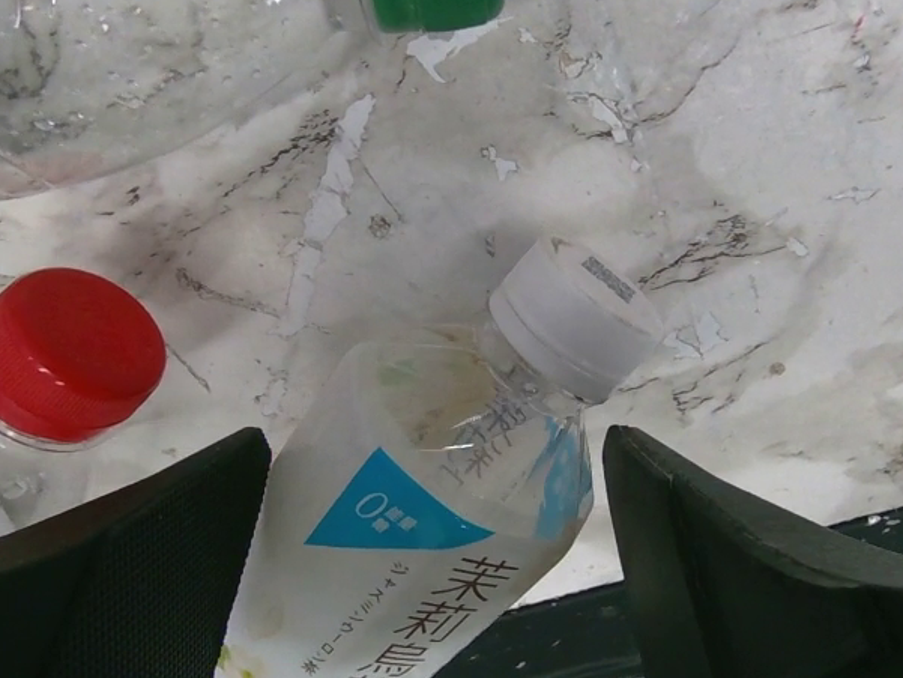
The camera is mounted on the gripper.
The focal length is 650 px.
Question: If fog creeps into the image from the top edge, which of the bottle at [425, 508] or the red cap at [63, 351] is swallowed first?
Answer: the red cap

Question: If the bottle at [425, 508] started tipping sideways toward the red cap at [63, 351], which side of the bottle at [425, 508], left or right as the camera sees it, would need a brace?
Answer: left

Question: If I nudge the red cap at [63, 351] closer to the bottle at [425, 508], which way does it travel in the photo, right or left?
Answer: right

